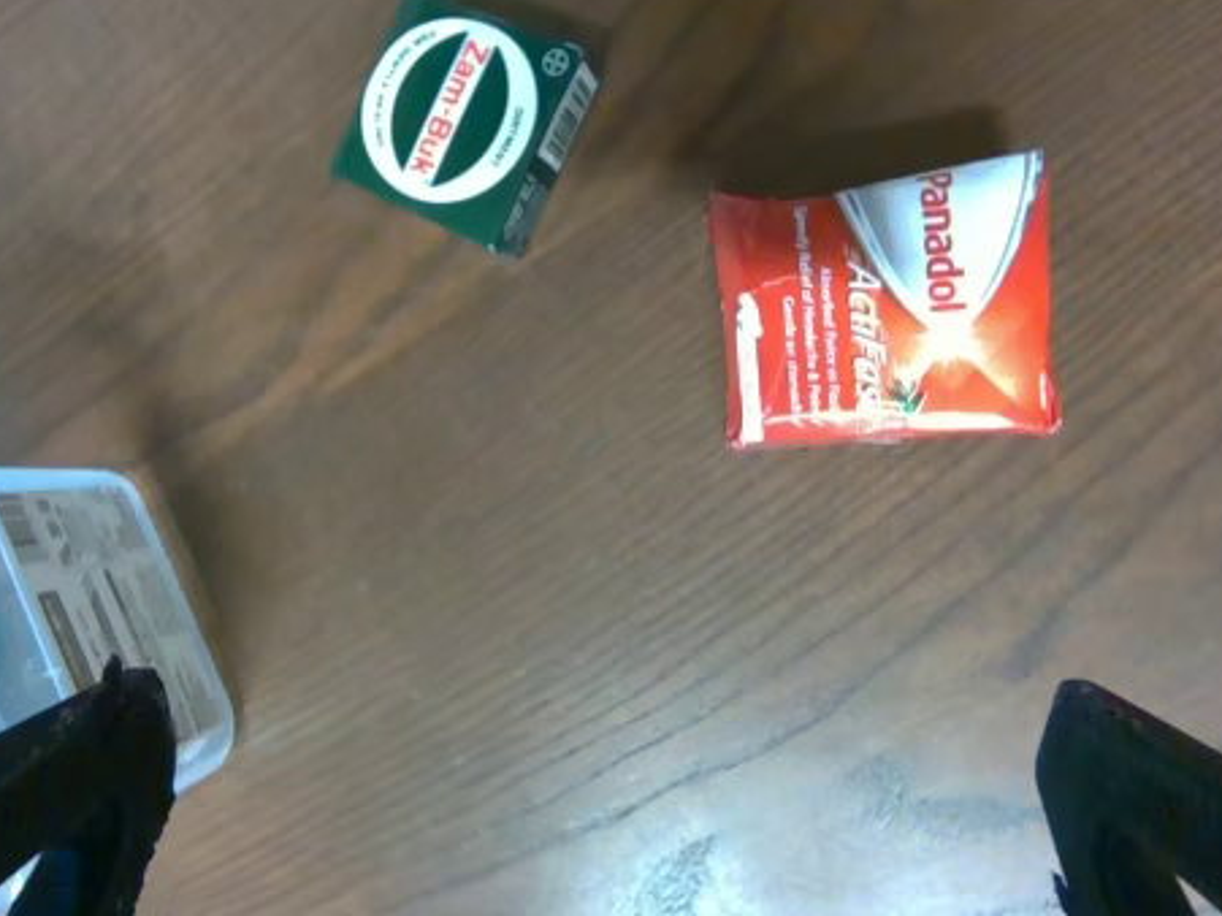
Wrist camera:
> To pick up the box at pixel <483, 88>, how wide is it across? Answer in cm. Reply in plain English.
Maybe 6.4 centimeters.
> Estimate how far from the lens the box at pixel <483, 88> is. Answer in cm. Reply in plain English.
Its depth is about 25.8 centimeters.
